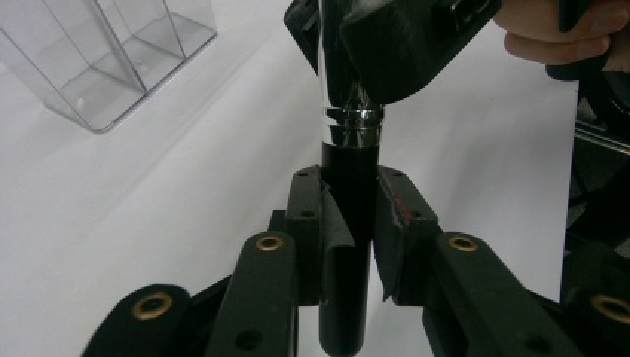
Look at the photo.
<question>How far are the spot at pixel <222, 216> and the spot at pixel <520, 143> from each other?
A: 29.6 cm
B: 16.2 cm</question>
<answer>A</answer>
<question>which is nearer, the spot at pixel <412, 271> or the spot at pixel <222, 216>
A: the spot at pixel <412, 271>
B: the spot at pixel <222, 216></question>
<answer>A</answer>
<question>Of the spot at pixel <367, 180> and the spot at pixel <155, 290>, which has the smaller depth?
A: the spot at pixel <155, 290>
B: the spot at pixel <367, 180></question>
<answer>A</answer>
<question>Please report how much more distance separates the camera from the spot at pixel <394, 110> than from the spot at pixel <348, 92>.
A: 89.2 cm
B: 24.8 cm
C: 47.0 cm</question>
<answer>B</answer>
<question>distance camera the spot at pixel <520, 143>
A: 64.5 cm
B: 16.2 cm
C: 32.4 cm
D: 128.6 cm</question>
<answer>C</answer>
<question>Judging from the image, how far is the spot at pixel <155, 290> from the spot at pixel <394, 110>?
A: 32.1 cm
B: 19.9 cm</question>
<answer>A</answer>
